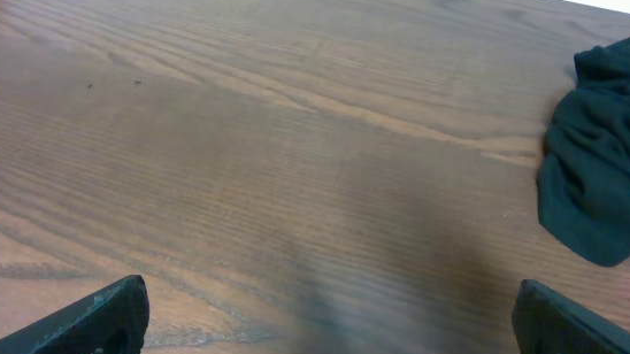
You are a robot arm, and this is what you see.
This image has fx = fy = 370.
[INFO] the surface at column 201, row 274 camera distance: 23 centimetres
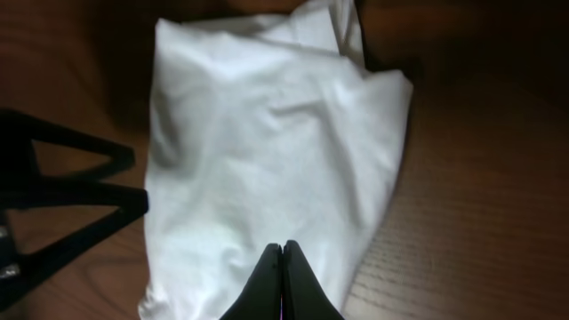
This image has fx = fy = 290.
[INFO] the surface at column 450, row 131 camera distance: 16 centimetres
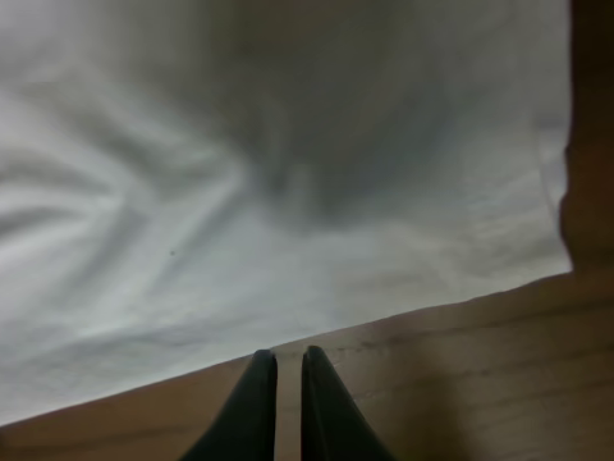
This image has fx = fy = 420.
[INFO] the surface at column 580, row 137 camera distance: 11 centimetres
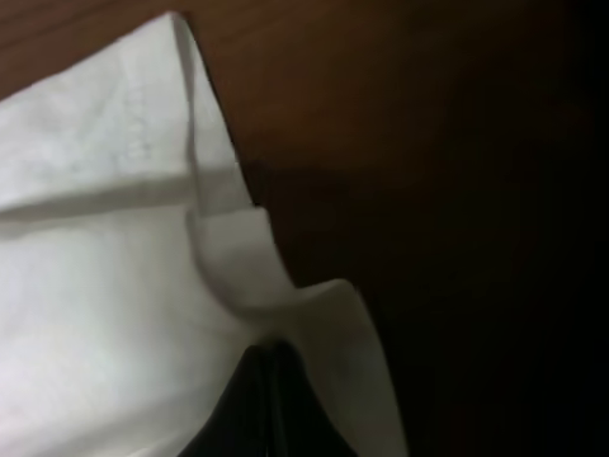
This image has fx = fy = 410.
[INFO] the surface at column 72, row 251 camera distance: 11 centimetres
